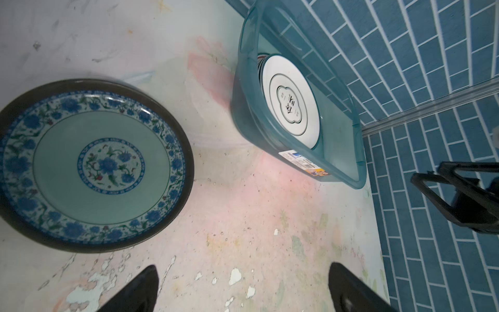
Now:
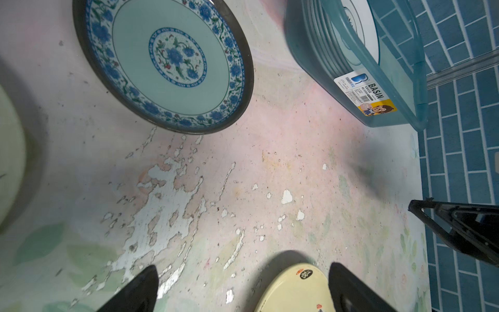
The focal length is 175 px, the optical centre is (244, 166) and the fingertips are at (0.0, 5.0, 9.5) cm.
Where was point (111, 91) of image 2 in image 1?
[21, 231]
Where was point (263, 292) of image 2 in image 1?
out of view
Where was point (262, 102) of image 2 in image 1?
[207, 185]
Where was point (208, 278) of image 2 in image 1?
out of view
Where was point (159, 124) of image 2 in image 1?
[79, 250]
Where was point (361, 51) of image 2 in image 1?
[290, 142]
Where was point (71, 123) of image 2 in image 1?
out of view
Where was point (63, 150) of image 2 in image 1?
out of view
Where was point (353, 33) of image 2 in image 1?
[281, 130]
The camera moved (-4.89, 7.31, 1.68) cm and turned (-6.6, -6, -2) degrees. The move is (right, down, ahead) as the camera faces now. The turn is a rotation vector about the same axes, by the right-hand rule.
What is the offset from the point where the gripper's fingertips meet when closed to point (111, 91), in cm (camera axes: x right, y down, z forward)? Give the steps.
Same point in image 1: (21, 231)
Lens distortion: small, but non-square pixels can throw off triangulation
Depth: about 12.6 cm
Right of the camera: about -9.6 cm
Down from the camera: about -5.1 cm
From the fingertips = (right, down, depth) - fingertips = (-9.6, -5.1, 12.6) - (0.0, 5.0, 9.5) = (-9.6, -10.1, 3.1) cm
Is that point where the fingertips would close? no
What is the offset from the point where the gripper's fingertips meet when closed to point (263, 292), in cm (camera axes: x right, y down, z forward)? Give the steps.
Same point in image 1: out of view, so can't triangulate
Depth: about 19.9 cm
Right of the camera: about 2.2 cm
Down from the camera: about 13.4 cm
From the fingertips = (right, down, depth) - fingertips = (2.2, 13.4, 19.9) - (0.0, 5.0, 9.5) = (2.2, 8.4, 10.4) cm
Is that point where the fingertips would close? no
